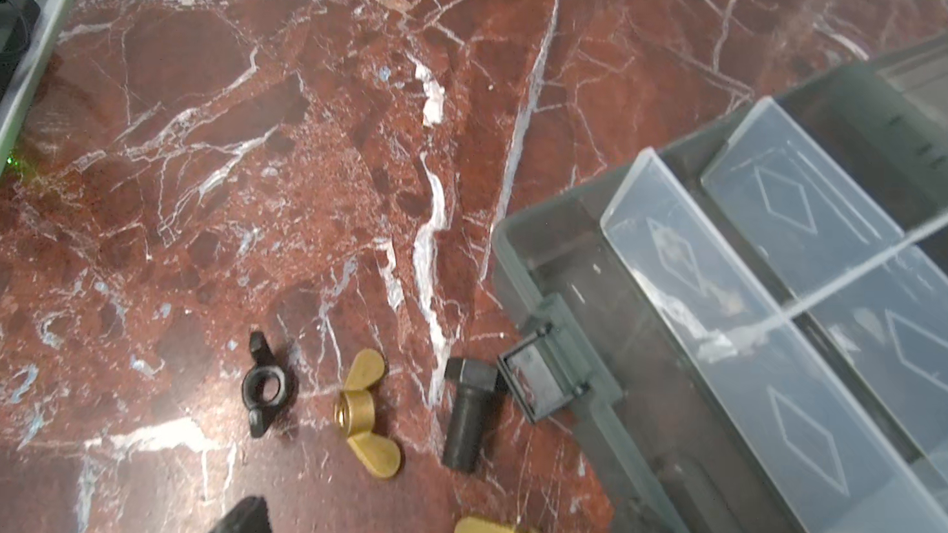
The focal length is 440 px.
Turn this photo 90° to the right: does the black bolt seen at (469, 413) end up above or below the black wing nut seen at (264, 386)?
[A] below
[B] above
[A] below
For someone facing the lens head-on, which arm, left or right, would have to reach across their body to touch the black wing nut seen at (264, 386)?
[A] left
[B] right
[A] left
